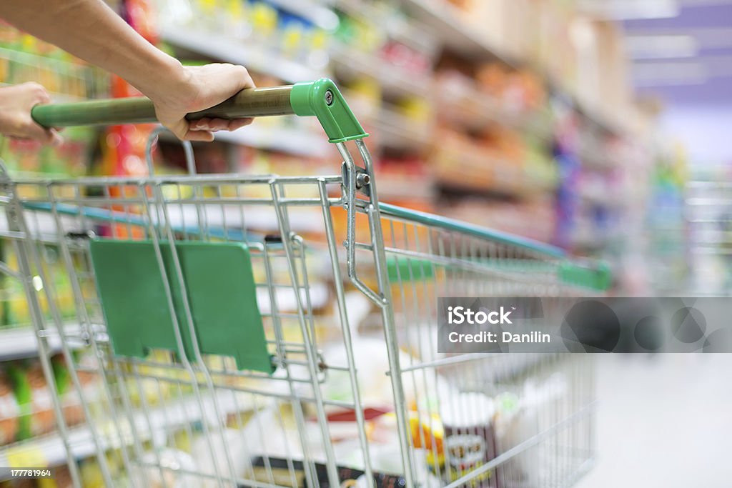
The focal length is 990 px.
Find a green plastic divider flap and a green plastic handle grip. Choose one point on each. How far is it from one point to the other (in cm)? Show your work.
Green plastic divider flap: pixel (203, 292), depth ~ 133.0 cm
Green plastic handle grip: pixel (233, 108), depth ~ 122.6 cm
Difference in the image plane ~ 23.9 cm
Depth difference = 133.0 - 122.6 = 10.4 cm
Distance = sqrt(difference in the image plane**2 + depth difference**2) = sqrt(23.9**2 + 10.4**2) = 26.1 cm
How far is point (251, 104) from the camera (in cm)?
120.8
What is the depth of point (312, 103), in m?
1.139
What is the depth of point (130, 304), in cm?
140.7
